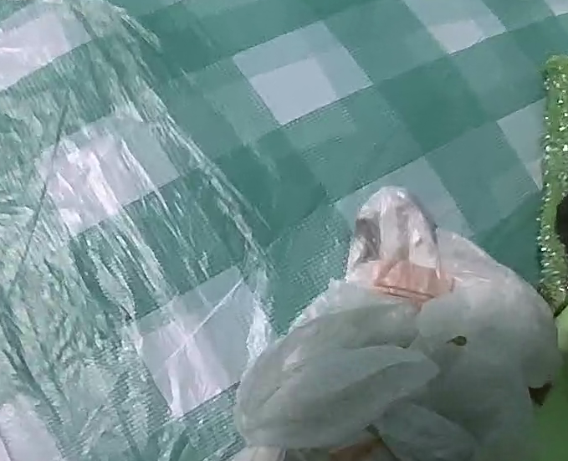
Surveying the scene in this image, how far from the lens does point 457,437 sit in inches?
3.89

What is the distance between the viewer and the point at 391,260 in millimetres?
129

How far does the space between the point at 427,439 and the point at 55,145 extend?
0.416ft

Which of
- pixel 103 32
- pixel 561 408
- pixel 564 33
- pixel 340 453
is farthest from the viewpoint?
pixel 564 33

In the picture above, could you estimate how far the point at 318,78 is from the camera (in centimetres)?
15.8

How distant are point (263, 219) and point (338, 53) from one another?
0.063 metres

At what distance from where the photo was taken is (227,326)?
0.441 feet

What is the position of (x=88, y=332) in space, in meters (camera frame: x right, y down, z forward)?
(-0.052, 0.026, 0.129)

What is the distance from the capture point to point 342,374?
0.099 meters

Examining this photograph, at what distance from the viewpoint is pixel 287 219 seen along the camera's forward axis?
144mm

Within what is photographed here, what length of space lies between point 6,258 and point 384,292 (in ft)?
0.337

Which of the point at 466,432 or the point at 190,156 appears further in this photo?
the point at 190,156

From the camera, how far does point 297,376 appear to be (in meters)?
0.100

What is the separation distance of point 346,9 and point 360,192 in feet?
0.225

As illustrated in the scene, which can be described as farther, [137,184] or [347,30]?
[347,30]

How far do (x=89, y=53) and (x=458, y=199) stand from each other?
124mm

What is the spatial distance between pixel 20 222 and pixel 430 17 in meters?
0.152

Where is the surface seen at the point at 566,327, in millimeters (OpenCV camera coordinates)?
(87, 26, 139)

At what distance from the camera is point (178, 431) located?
125 millimetres

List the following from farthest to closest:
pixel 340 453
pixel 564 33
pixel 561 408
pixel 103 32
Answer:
pixel 564 33
pixel 103 32
pixel 561 408
pixel 340 453

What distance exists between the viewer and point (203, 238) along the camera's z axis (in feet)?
0.459

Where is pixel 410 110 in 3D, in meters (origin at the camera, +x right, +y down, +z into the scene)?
(0.040, -0.039, 0.160)

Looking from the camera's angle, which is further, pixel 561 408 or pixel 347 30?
pixel 347 30
